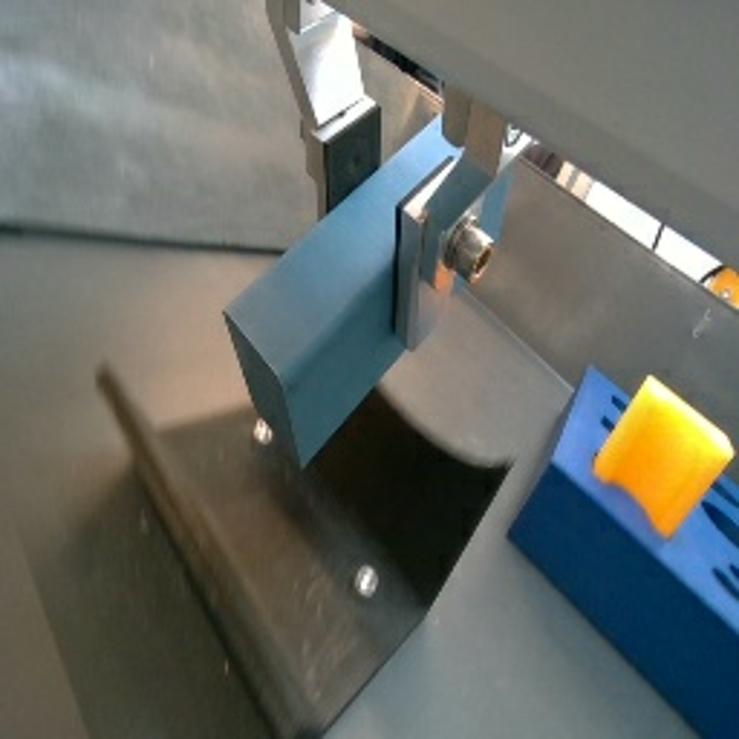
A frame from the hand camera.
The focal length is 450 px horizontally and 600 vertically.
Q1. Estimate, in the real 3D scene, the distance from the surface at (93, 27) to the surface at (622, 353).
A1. 56.0 centimetres.

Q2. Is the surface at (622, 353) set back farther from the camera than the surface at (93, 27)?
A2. Yes.

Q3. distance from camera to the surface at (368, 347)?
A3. 13.8 centimetres.

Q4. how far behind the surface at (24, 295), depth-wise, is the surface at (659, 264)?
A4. 28.5 centimetres.

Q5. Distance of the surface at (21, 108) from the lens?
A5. 26.5 centimetres.

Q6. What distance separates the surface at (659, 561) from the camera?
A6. 24.0 centimetres.

